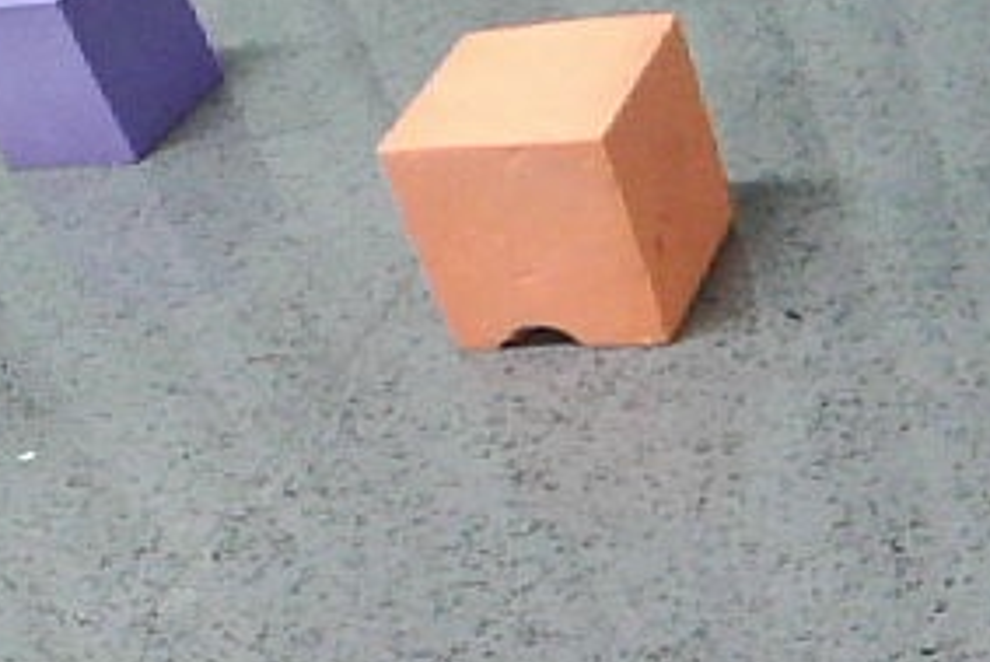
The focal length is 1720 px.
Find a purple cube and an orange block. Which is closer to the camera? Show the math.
Purple cube: pixel (78, 47), depth ≈ 57.0 cm
Orange block: pixel (550, 162), depth ≈ 40.5 cm
Depths: 40.5 < 57.0
Closer: orange block
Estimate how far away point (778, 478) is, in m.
0.386
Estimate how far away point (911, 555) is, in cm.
35.6
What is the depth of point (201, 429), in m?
0.460
